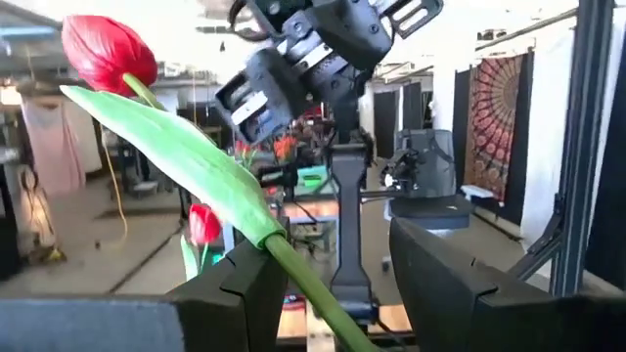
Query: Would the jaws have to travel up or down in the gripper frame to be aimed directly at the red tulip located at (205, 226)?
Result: In the gripper's frame, the vertical direction toward the red tulip located at (205, 226) is down.
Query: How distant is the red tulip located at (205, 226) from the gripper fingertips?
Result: The straight-line distance between the gripper tips and the red tulip located at (205, 226) is 29.2 cm.
